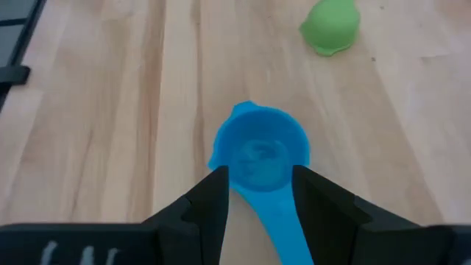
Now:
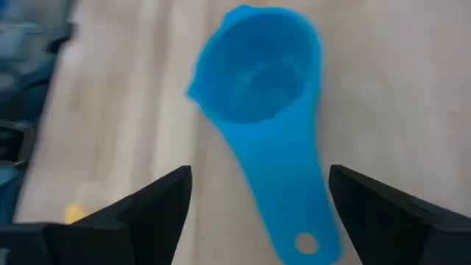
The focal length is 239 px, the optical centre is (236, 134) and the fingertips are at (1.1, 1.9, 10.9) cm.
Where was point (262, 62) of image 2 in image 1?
[257, 139]
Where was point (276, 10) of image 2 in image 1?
[273, 110]
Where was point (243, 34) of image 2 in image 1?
[248, 121]
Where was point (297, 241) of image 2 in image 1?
out of view
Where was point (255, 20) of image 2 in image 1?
[258, 115]
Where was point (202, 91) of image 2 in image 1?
[220, 160]
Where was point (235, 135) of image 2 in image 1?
[256, 199]
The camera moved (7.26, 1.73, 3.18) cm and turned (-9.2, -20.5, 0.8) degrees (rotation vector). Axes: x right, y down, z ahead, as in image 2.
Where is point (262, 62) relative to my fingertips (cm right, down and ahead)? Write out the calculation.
Match in image 1: (257, 139)
Lens distortion: small
Without the rotation = (257, 139) rotated by (9.2, 20.5, -0.8) degrees = (351, 97)
Parallax in x = 351 - 262 = 89 px
Pixels from centre = 351 - 236 = 115 px
Depth = (focal length * move right - pixels from centre * move ahead) / parallax = (239 * 7.26 - 115 * 3.18) / 89 = (1735.14 - 365.7) / 89 = 1369.44 / 89 = 15.4 cm
Right of the camera = (x - centre x) * depth / focal length = (262 - 236) * 15.4 / 239 = 1.7 cm
Down from the camera = (y - centre y) * depth / focal length = (62 - 134) * 15.4 / 239 = -4.6 cm
Offset = (right, down, depth) - fingertips = (1.7, -4.6, 15.4) - (1.1, 1.9, 10.9) = (0.6, -6.5, 4.5) cm
Between the fingers? no
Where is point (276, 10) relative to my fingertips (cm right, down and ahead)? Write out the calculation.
Match in image 1: (273, 110)
Lens distortion: small
Without the rotation = (273, 110) rotated by (9.2, 20.5, -0.8) degrees = (373, 62)
Parallax in x = 373 - 276 = 97 px
Pixels from centre = 373 - 236 = 137 px
Depth = (focal length * move right - pixels from centre * move ahead) / parallax = (239 * 7.26 - 137 * 3.18) / 97 = (1735.14 - 435.66) / 97 = 1299.48 / 97 = 13.4 cm
Right of the camera = (x - centre x) * depth / focal length = (276 - 236) * 13.4 / 239 = 2.2 cm
Down from the camera = (y - centre y) * depth / focal length = (10 - 134) * 13.4 / 239 = -7.0 cm
Offset = (right, down, depth) - fingertips = (2.2, -7.0, 13.4) - (1.1, 1.9, 10.9) = (1.1, -8.9, 2.5) cm
Between the fingers? no
